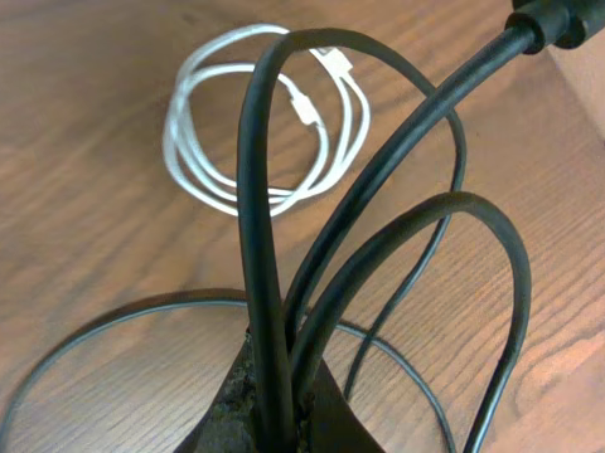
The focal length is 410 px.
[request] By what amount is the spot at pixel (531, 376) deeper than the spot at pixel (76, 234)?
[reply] 7.1 centimeters
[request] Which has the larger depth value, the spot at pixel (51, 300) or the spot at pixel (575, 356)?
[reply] the spot at pixel (575, 356)
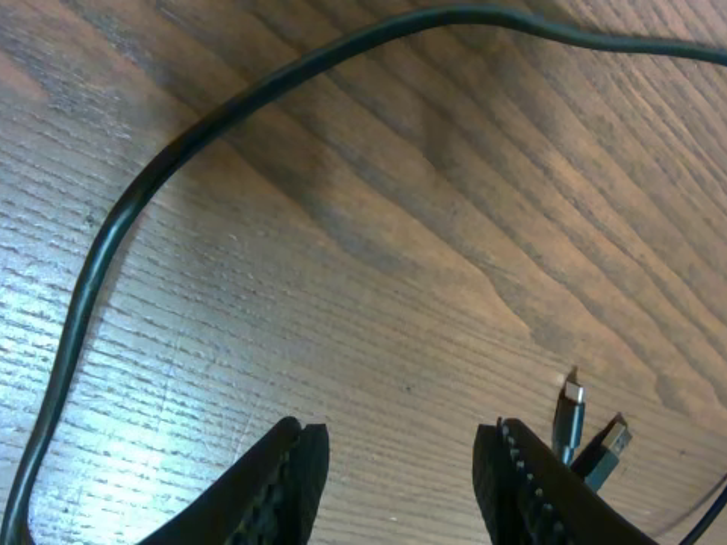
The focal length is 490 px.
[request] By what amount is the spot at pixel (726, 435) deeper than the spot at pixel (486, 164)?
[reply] 8.7 centimeters
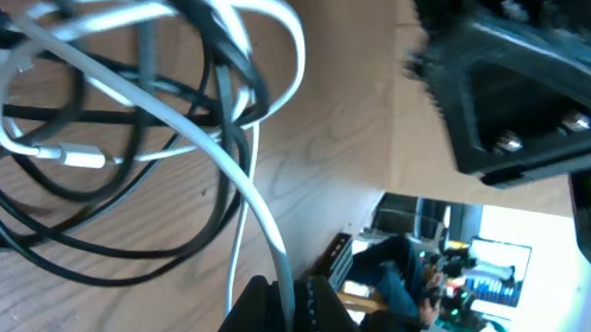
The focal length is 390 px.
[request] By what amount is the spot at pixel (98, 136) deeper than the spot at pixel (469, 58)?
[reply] 11.9 centimeters
